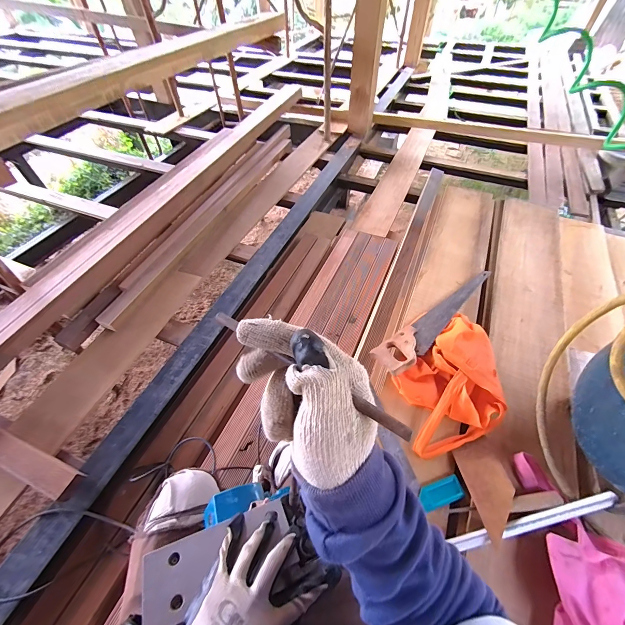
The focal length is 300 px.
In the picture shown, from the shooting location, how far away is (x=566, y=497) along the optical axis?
0.556 metres

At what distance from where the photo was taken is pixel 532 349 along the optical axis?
780mm

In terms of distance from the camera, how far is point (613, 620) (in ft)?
1.403

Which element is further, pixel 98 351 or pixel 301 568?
pixel 98 351

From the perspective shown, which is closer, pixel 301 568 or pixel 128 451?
pixel 301 568

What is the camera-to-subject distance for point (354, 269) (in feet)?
4.535

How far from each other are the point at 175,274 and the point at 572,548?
1.364 meters

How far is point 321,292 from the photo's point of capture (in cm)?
129.4

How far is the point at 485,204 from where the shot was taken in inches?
46.85

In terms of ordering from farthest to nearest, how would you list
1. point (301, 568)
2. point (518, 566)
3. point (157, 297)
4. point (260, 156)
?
point (260, 156) → point (157, 297) → point (518, 566) → point (301, 568)

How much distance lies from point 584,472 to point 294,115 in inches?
98.01

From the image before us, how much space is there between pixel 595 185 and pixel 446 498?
2387mm

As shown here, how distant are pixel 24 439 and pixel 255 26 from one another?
2.218 m

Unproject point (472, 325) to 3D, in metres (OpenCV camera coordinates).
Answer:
(0.402, 0.034, 0.756)

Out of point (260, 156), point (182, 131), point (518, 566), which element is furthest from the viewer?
point (182, 131)

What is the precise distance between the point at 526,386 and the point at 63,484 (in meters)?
1.196

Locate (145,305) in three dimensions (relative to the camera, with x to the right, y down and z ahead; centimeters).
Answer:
(-63.4, -2.8, 114.9)

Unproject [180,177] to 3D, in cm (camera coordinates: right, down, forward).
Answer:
(-67.5, -69.5, 155.1)

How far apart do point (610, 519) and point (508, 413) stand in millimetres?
231

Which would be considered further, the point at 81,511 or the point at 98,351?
the point at 98,351

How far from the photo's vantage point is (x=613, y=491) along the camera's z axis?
1.884 ft

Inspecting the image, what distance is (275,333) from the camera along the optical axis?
0.740 feet

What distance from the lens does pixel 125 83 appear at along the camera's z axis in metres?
1.071
